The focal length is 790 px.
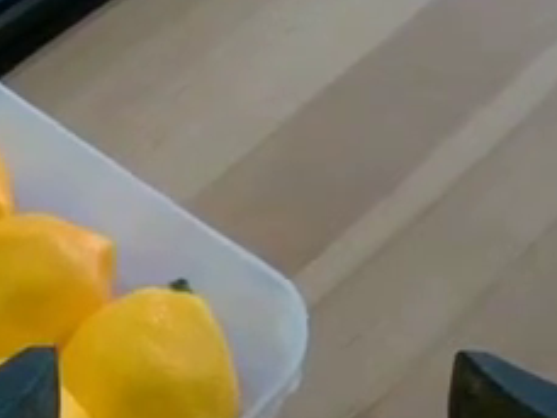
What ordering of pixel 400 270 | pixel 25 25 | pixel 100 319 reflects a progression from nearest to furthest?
pixel 100 319 → pixel 400 270 → pixel 25 25

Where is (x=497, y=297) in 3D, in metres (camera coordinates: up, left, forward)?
(-0.028, -0.067, 0.255)

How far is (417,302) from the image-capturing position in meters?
0.253

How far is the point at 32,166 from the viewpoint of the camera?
0.731ft

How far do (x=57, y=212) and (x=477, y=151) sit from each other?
14.8 cm

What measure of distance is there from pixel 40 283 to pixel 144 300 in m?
0.029

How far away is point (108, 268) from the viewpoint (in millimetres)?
210

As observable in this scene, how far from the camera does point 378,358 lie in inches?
9.55

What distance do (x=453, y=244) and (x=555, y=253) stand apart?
0.032 m

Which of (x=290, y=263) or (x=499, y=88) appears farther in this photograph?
(x=499, y=88)

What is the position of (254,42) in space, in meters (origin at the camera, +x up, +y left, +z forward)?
(0.065, 0.011, 0.316)

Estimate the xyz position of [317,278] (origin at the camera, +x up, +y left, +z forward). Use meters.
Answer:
(-0.023, -0.012, 0.257)

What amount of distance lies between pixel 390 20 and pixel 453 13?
0.025 m

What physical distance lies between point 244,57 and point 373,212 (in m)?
0.085

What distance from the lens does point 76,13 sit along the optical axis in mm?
319

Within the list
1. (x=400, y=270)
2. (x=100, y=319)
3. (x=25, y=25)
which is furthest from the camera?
(x=25, y=25)

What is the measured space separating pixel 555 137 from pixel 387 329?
0.097m

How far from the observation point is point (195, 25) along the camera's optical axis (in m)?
0.321

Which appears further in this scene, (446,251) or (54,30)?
(54,30)

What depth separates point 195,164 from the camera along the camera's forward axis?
0.283 m

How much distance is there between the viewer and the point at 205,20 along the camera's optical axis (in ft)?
1.059

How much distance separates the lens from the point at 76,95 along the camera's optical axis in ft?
0.986

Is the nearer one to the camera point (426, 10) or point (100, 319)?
point (100, 319)
